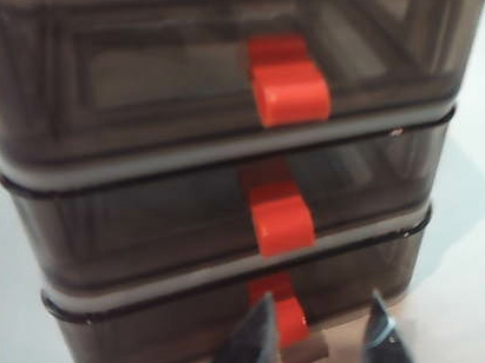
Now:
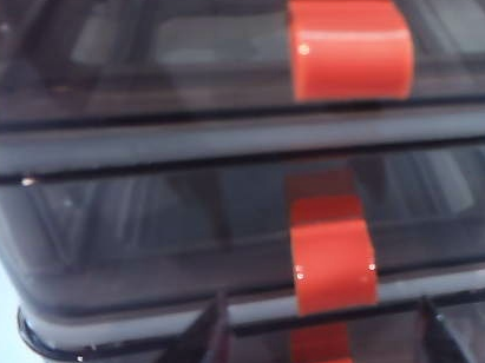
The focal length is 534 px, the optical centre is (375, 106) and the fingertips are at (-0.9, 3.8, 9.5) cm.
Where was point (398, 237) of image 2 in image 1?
[325, 205]
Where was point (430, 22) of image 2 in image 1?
[335, 55]
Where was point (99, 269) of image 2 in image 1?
[110, 254]
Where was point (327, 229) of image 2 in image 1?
[276, 204]
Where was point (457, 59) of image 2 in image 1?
[356, 84]
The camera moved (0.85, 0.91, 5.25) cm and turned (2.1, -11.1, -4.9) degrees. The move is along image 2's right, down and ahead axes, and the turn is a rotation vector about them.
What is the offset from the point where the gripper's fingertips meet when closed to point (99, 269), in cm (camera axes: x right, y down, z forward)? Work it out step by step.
Match in image 1: (110, 254)
Lens distortion: small
Corrected for the turn = (110, 254) rotated by (-2.1, 11.1, 4.9) degrees = (216, 246)
Disparity in x = 216 − 99 = 117 px
Pixels from centre = 216 − 375 = -159 px
Depth = (focal length × move right − pixels from centre × move ahead) / disparity = (534 × 0.85 − (-159) × 5.25) / 117 = (453.9 − (-834.75)) / 117 = 1288.65 / 117 = 11.0 cm
Right of the camera = (x − centre x) × depth / focal length = (99 − 375) × 11.0 / 534 = -5.7 cm
Down from the camera = (y − centre y) × depth / focal length = (269 − 106) × 11.0 / 534 = 3.4 cm
From the fingertips = (right, down, depth) − fingertips = (-5.7, 3.4, 11.0) − (-0.9, 3.8, 9.5) = (-4.8, -0.4, 1.5) cm
Between the fingers? maybe
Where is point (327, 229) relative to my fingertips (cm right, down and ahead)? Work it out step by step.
Match in image 1: (276, 204)
Lens distortion: small
Corrected for the turn = (276, 204) rotated by (-2.1, 11.1, 4.9) degrees = (371, 218)
Disparity in x = 371 − 327 = 44 px
Pixels from centre = 371 − 375 = -4 px
Depth = (focal length × move right − pixels from centre × move ahead) / disparity = (534 × 0.85 − (-4) × 5.25) / 44 = (453.9 − (-21)) / 44 = 474.9 / 44 = 10.8 cm
Right of the camera = (x − centre x) × depth / focal length = (327 − 375) × 10.8 / 534 = -1.0 cm
Down from the camera = (y − centre y) × depth / focal length = (229 − 106) × 10.8 / 534 = 2.5 cm
From the fingertips = (right, down, depth) − fingertips = (-1.0, 2.5, 10.8) − (-0.9, 3.8, 9.5) = (-0.1, -1.3, 1.3) cm
Between the fingers? no
